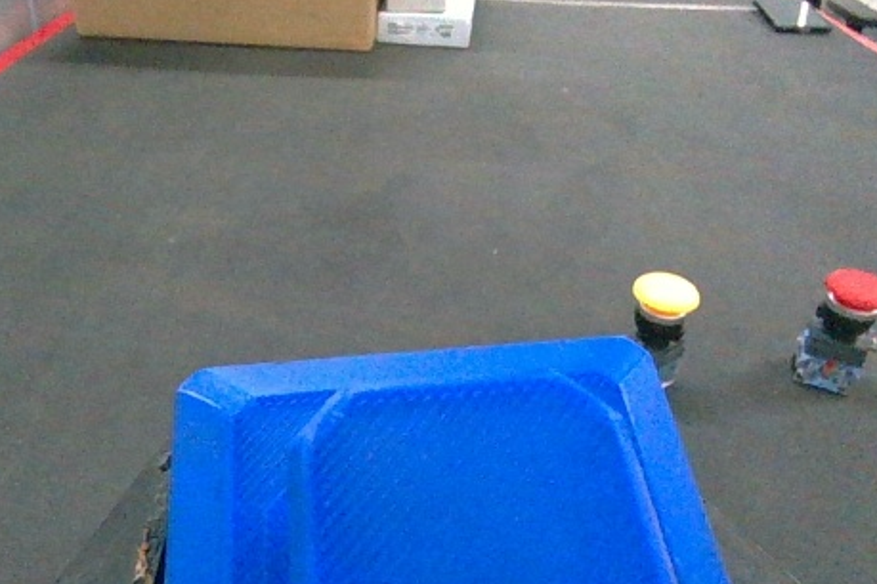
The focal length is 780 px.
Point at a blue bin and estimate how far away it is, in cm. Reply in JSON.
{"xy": [455, 529], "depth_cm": 6.6}
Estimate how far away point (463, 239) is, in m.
0.693
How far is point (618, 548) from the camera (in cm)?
6.5
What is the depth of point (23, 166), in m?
0.823
